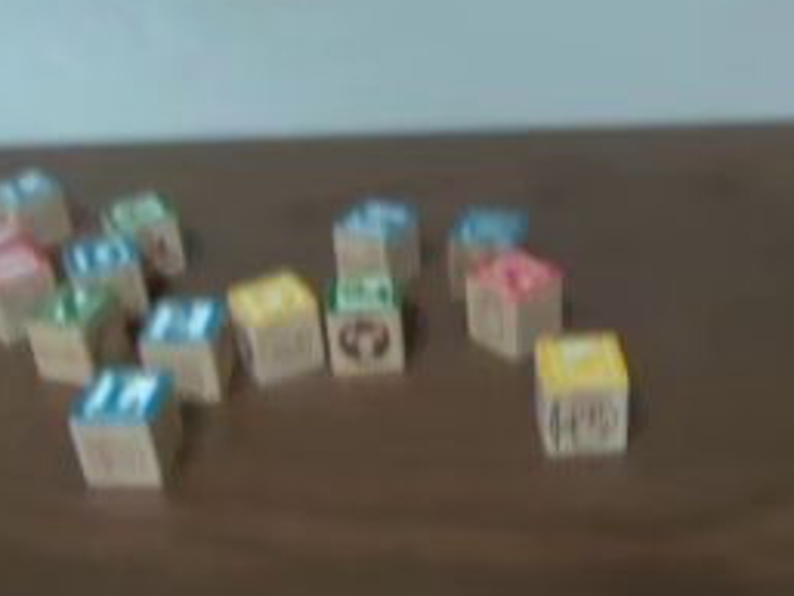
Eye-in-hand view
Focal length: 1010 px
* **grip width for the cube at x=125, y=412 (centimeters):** 3.8
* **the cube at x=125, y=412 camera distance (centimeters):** 35.1
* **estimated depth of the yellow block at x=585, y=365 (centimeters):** 35.7
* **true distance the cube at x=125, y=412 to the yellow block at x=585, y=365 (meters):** 0.163
